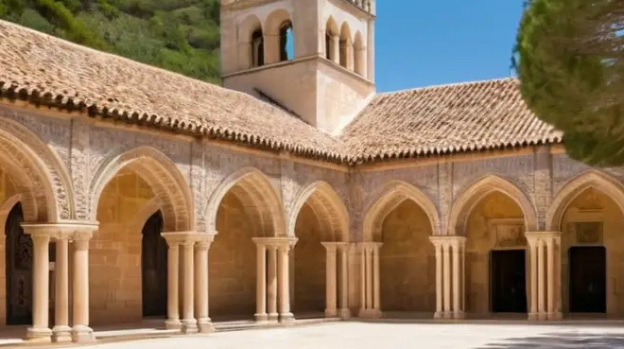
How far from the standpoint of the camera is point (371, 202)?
23.3 metres

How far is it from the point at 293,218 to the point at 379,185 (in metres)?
2.92

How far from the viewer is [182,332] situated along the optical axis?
1801cm

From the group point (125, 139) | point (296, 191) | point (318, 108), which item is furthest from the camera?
point (318, 108)

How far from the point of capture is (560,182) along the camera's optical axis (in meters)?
21.0

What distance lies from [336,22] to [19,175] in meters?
13.8

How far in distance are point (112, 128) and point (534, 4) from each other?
27.0ft

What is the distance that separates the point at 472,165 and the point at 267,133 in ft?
16.4

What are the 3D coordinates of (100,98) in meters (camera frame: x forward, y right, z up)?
(16.11, -3.56, 1.27)

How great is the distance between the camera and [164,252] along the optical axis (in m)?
21.8

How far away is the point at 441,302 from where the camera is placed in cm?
2239

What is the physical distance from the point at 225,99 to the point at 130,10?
36271 millimetres

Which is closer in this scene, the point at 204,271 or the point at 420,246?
the point at 204,271

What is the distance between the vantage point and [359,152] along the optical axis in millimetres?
23355

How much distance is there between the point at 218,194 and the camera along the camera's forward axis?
19.0 meters

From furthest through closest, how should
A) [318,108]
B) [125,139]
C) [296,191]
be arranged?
[318,108] > [296,191] > [125,139]

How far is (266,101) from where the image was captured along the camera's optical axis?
85.9ft

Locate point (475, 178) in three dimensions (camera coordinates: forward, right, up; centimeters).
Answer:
(2196, 377, -9)

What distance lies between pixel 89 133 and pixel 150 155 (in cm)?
159

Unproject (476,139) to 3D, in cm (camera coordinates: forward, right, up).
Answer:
(2192, 380, 81)

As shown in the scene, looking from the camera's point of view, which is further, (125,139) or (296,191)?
(296,191)

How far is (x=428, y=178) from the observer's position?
74.1 ft

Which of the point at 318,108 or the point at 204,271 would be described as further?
the point at 318,108
